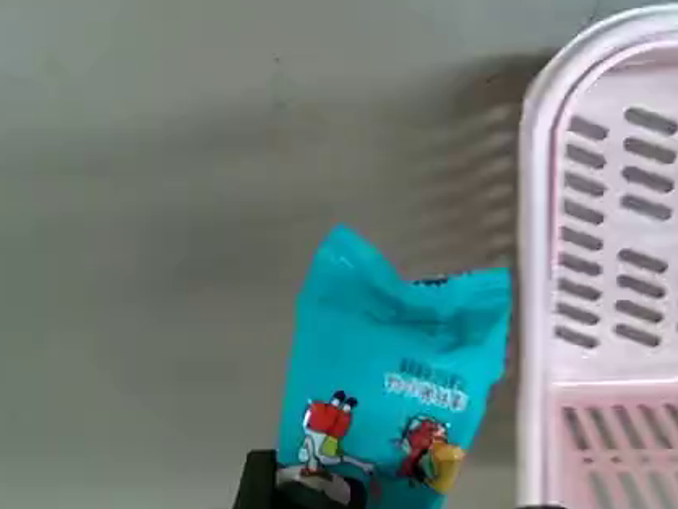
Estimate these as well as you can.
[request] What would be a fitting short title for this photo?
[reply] Teal packet beside a pink basket
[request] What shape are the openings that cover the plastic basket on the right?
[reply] They are elongated slots with rounded ends, arranged in rows.
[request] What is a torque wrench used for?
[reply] A torque wrench is used to tighten a nut or bolt to a specific torque.
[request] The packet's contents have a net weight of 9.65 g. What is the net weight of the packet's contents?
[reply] The packet's contents have a net weight of 9.65 g.
[request] Now determine: the spot at (347, 495) or the spot at (257, 190), which is farther from the camera?
[reply] spot at (257, 190)
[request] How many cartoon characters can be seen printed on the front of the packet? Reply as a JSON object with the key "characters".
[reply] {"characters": 2}
[request] What's the distance to the small teal snack packet at (396, 367) from the camera position (inches)? Leave out the unit.
[reply] 5.4
